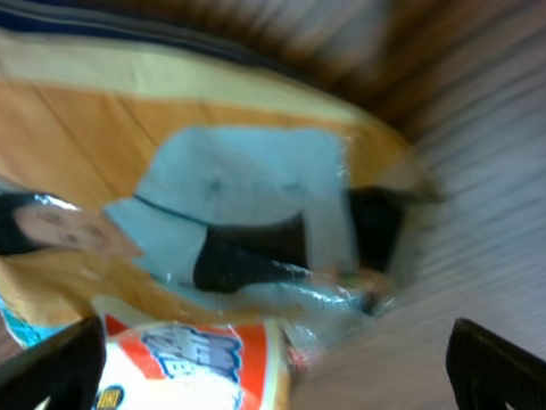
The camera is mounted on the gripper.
Give the depth of the point at [175, 122] relative to the camera. -> 10.8 cm
How far would I have to move to get from the point at [77, 377] to the point at [499, 193] in a straight line? -> 11.8 cm
Given the point at [165, 131] and the point at [339, 346], return the one farther from the camera. -> the point at [339, 346]
Give me the depth of the point at [499, 193]. -> 10.3 cm
how far between the point at [165, 131] and the point at [339, 346] -> 11.5 cm
Any idea how far the point at [170, 220] is from the point at [175, 122]? -> 3.7 cm
Is it the case that the point at [170, 220] is closer to the camera than the point at [77, 377]? -> no
